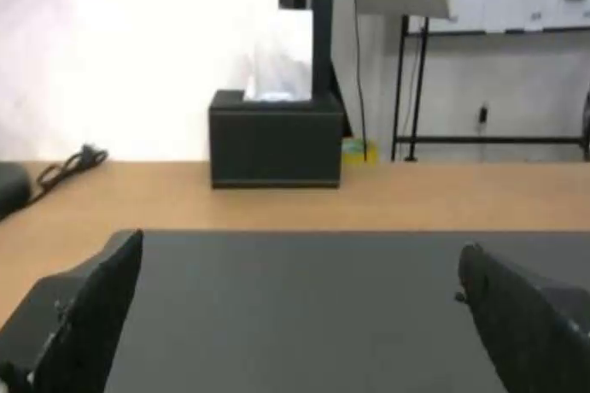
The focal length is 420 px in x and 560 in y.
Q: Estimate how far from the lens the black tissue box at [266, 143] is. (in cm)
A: 61.7 centimetres
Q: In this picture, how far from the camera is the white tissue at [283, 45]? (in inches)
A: 24.6 inches
